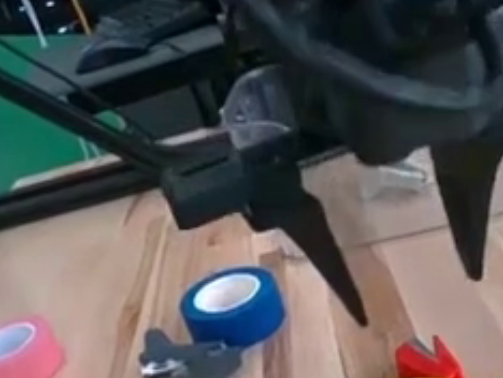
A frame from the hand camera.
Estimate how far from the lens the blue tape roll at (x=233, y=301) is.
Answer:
438 mm
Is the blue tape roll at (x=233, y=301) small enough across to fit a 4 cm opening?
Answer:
nope
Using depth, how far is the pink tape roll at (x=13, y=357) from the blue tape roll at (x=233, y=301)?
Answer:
140 mm
